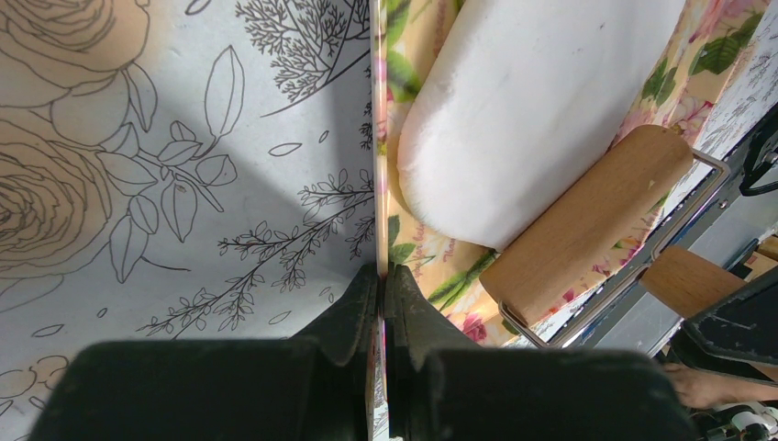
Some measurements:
Query: Considering only horizontal position, should the wooden handle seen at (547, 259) be moved right or left to be centred in the frame?
Result: left
Query: Vertically in the frame, which direction is the wooden handle from the smooth white dough: down or up?
Result: down
Query: Is the measured width of the wooden handle above 7 cm? Return a boolean.
Result: false
Query: Does the smooth white dough need moving right or left to be centred horizontally in the frame?
Result: left
